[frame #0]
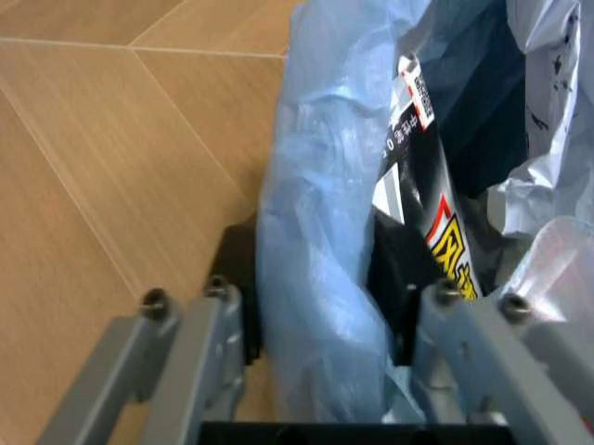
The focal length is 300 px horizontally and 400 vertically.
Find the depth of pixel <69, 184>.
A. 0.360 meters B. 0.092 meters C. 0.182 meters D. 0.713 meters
A

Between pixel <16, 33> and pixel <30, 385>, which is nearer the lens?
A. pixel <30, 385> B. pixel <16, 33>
A

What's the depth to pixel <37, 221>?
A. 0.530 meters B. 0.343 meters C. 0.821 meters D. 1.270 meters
B

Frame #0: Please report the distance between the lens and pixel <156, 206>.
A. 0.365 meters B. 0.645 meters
A

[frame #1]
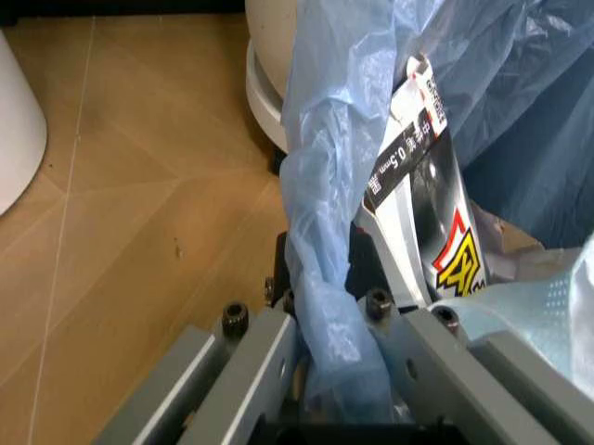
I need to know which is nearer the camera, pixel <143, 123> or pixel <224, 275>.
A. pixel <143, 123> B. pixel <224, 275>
B

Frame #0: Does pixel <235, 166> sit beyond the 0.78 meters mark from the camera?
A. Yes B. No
B

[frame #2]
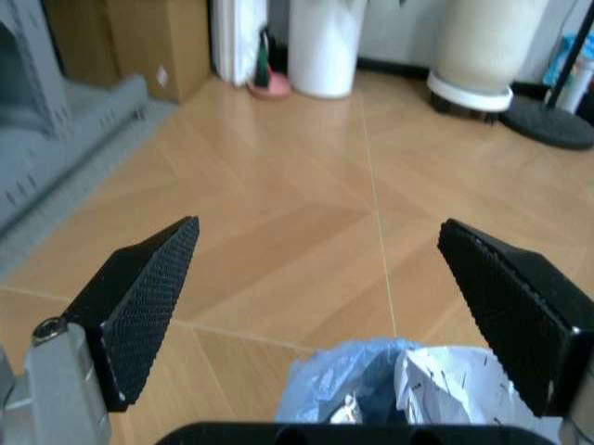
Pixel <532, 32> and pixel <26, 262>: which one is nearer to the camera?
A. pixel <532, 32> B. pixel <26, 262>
B

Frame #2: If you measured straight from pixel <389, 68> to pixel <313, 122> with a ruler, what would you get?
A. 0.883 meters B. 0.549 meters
A

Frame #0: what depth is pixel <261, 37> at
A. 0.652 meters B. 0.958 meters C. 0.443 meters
C

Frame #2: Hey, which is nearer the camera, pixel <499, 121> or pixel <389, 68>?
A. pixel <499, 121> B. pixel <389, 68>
A

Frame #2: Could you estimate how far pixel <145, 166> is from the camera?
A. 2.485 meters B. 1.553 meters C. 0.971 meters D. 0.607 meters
C

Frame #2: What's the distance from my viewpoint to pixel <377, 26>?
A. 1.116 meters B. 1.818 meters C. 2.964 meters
B

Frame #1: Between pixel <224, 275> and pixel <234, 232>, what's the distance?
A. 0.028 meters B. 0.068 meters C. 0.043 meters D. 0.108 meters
B

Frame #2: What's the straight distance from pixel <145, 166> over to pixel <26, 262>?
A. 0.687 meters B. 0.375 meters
B

